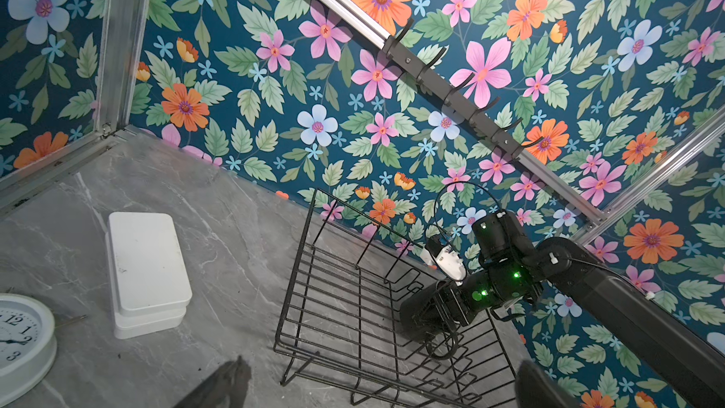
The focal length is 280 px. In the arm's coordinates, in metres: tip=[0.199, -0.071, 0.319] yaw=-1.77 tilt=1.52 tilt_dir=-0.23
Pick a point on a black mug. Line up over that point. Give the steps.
Black mug: at (416, 316)
Spot straight below the gripper: below the image
Error right in the image ≈ 0.226 m
Error up in the image ≈ 0.295 m
Image right, in the arm's axes = (cos(yaw), sin(yaw)) = (cos(-1.77), sin(-1.77)) = (-0.198, -0.980)
Image up, in the arm's axes = (-sin(yaw), cos(yaw)) = (0.980, -0.198)
Move = error right × image right + error up × image up = 0.226 × (-0.198, -0.980) + 0.295 × (0.980, -0.198) = (0.244, -0.280) m
Target = tip + move = (0.199, -0.071) + (0.244, -0.280) = (0.443, -0.351) m
Distance to move = √(0.244² + (-0.280)²) = 0.371 m
Already lined up (within 0.02 m)? 0.371 ≥ 0.02, so no
